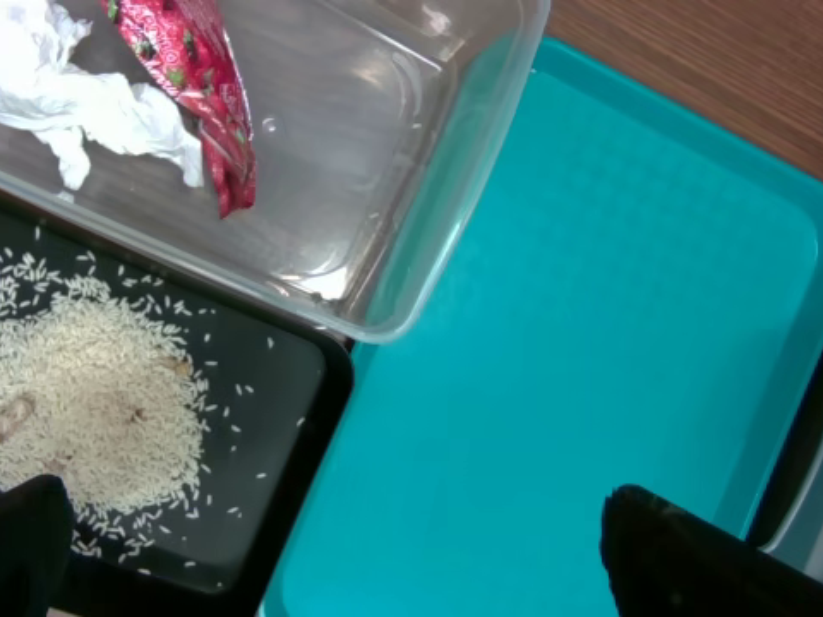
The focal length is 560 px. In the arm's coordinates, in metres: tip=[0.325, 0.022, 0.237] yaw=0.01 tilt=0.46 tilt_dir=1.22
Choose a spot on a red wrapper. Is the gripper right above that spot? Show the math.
Red wrapper: at (172, 28)
Where the gripper would land: (269, 353)
Gap right in the image ~ -0.051 m
Gap up in the image ~ 0.171 m
Image right, in the arm's axes = (cos(yaw), sin(yaw)) = (cos(0.01), sin(0.01)) = (1.000, 0.010)
Image up, in the arm's axes = (-sin(yaw), cos(yaw)) = (-0.010, 1.000)
Move = gap right * image right + gap up * image up = -0.051 * (1.000, 0.010) + 0.171 * (-0.010, 1.000) = (-0.053, 0.170) m
Target = tip + move = (0.325, 0.022) + (-0.053, 0.170) = (0.272, 0.192) m
Distance to move = sqrt((-0.053)**2 + 0.170**2) = 0.178 m
Lined up (within 0.02 m)? 0.178 >= 0.02, so no
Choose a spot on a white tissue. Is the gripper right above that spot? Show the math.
White tissue: at (57, 101)
Where the gripper would land: (269, 353)
Gap right in the image ~ -0.106 m
Gap up in the image ~ 0.129 m
Image right, in the arm's axes = (cos(yaw), sin(yaw)) = (cos(0.01), sin(0.01)) = (1.000, 0.010)
Image up, in the arm's axes = (-sin(yaw), cos(yaw)) = (-0.010, 1.000)
Move = gap right * image right + gap up * image up = -0.106 * (1.000, 0.010) + 0.129 * (-0.010, 1.000) = (-0.107, 0.128) m
Target = tip + move = (0.325, 0.022) + (-0.107, 0.128) = (0.218, 0.150) m
Distance to move = sqrt((-0.107)**2 + 0.128**2) = 0.167 m
Lined up (within 0.02 m)? 0.167 >= 0.02, so no
